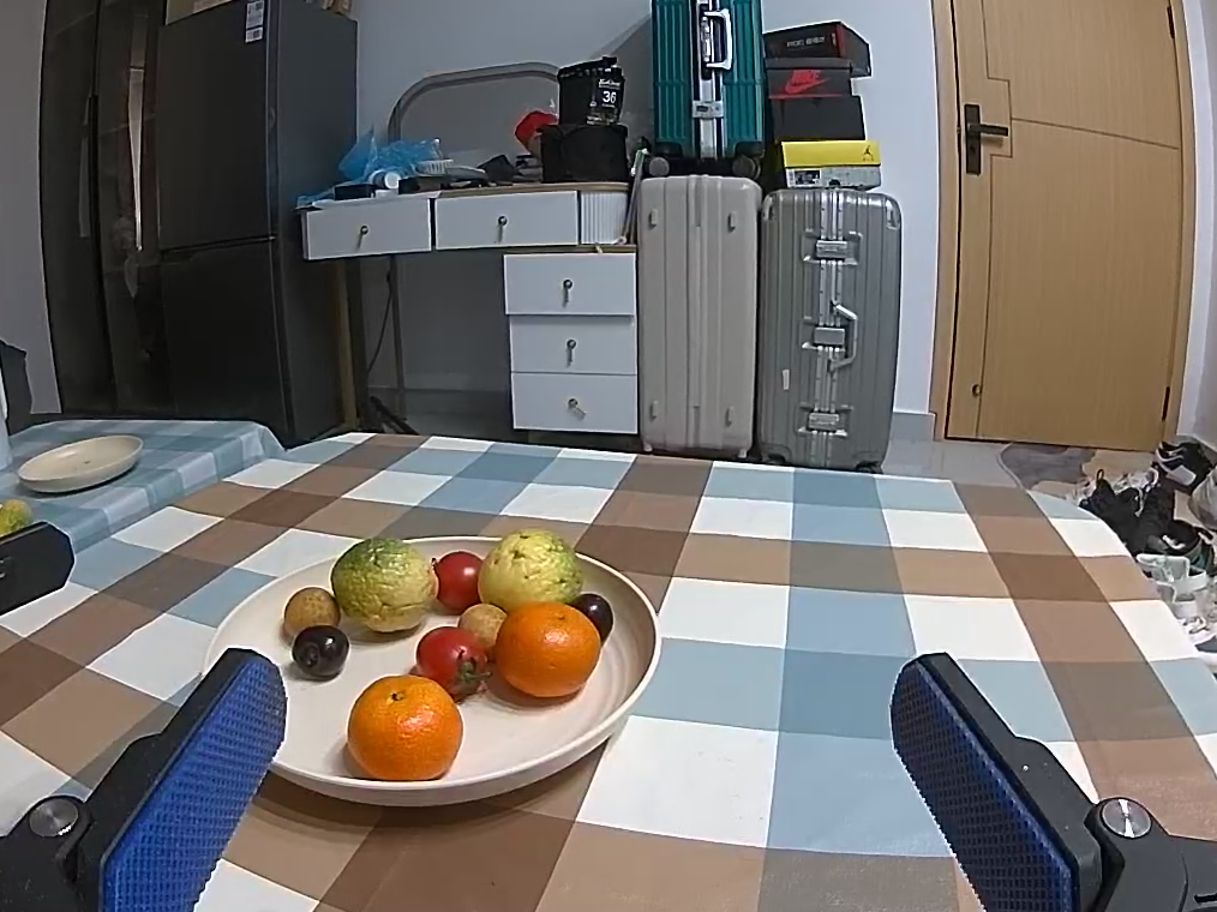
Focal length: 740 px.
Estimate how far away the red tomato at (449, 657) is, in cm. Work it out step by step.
Real size ≈ 3.1 cm
Edge pixels: (421, 639), (484, 679)
Size in pixels = √((484 − 421)² + (679 − 639)²) = 75 px
Distance = focal length × real size / size in pixels = 740 × 3.1 / 75 = 30.6 cm
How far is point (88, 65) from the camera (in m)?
2.003
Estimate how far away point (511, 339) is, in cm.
193.7
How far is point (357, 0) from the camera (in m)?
2.181
